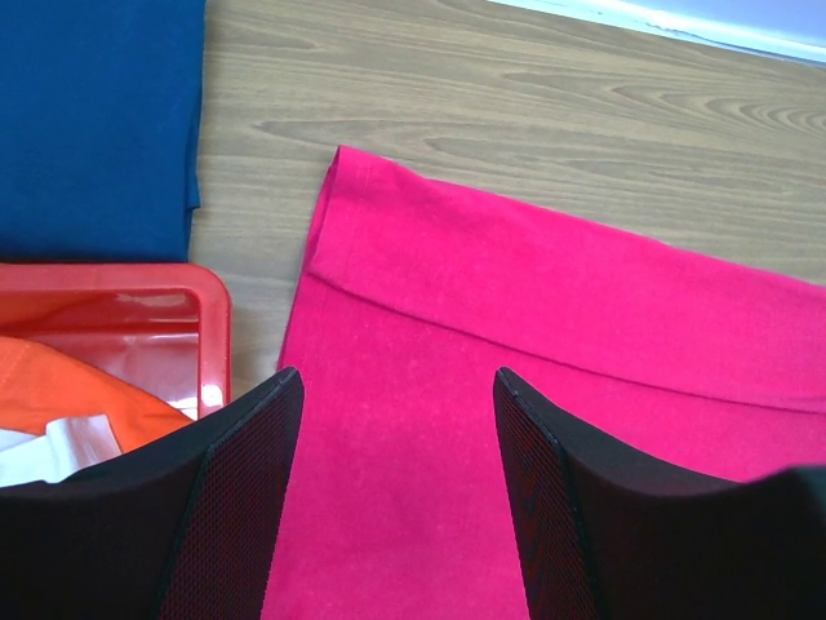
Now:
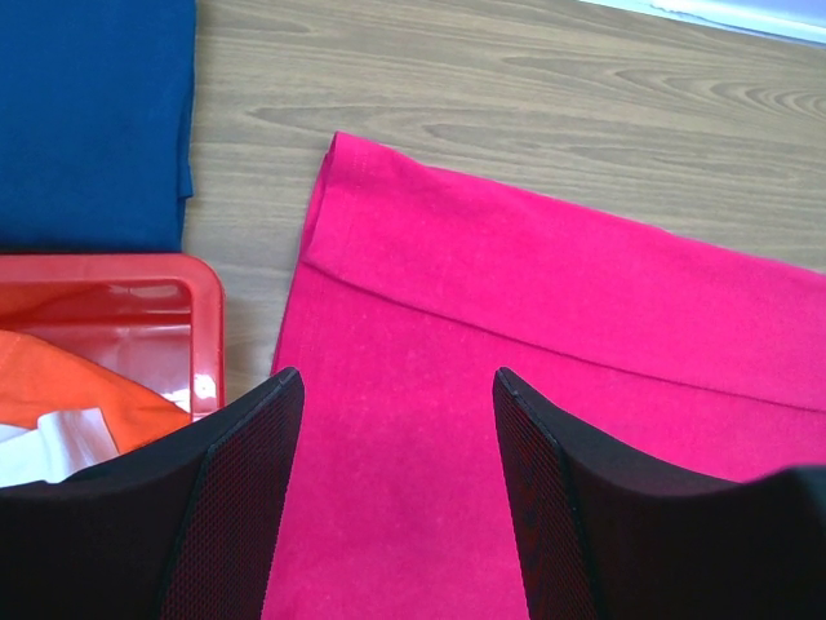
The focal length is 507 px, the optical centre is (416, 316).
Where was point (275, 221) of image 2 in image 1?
[280, 232]
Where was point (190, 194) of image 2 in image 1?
[197, 205]
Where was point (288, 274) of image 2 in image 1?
[292, 284]
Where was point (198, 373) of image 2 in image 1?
[205, 381]
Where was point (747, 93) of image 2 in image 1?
[742, 109]
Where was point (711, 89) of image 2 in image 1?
[706, 105]
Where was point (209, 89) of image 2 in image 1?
[217, 103]
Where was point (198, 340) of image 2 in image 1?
[205, 348]
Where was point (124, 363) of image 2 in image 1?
[131, 371]
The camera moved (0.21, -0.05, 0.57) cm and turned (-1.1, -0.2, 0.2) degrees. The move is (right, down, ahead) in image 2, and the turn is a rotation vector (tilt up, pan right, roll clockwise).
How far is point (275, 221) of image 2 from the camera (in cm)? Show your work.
In image 1: (280, 232)
Lens distortion: small
Without the rotation = (280, 232) rotated by (1.1, 0.2, -0.2) degrees = (281, 223)
Parallax in x = 281 − 275 = 6 px, too small to triangulate
Depth by eye ≈ 32.9 cm
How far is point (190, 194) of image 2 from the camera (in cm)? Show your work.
In image 1: (197, 205)
Lens distortion: small
Without the rotation = (197, 205) rotated by (1.1, 0.2, -0.2) degrees = (198, 196)
Parallax in x = 198 − 190 = 8 px, too small to triangulate
Depth by eye ≈ 30.6 cm
